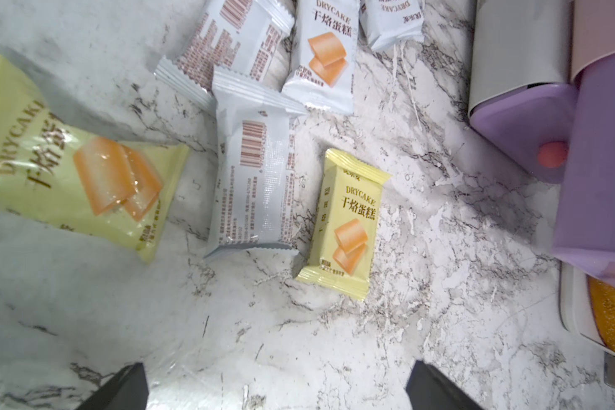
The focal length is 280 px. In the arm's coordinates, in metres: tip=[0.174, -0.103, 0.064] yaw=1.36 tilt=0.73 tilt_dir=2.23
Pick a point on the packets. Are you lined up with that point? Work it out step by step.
Packets: pixel (328, 41)
Spot straight below the gripper: (218, 330)
Offset right in the image ≈ 0.065 m
Offset up in the image ≈ 0.159 m
Image right, in the arm's axes = (cos(yaw), sin(yaw)) = (cos(1.36), sin(1.36)) = (0.209, 0.978)
Image up, in the arm's axes = (-sin(yaw), cos(yaw)) = (-0.978, 0.209)
Move = offset right · image right + offset up · image up = 0.065 · (0.209, 0.978) + 0.159 · (-0.978, 0.209) = (-0.142, 0.097) m
Target = tip + move = (0.174, -0.103) + (-0.142, 0.097) = (0.032, -0.006) m
Length of the move = √((-0.142)² + 0.097²) = 0.172 m
Lined up (within 0.02 m)? 0.172 ≥ 0.02, so no
